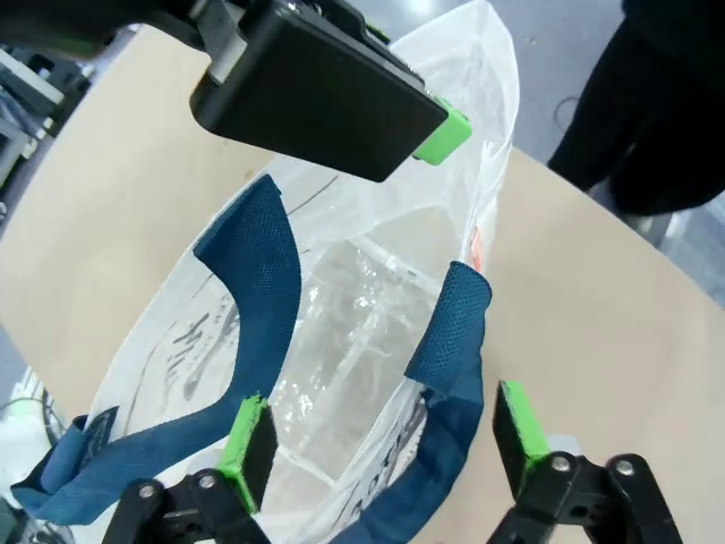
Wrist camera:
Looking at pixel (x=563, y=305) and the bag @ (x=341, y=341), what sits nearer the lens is pixel (x=563, y=305).
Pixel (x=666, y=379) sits 31 cm from the camera.
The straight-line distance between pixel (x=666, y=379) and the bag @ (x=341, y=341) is 32 cm.
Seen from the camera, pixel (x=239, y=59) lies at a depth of 8 cm.
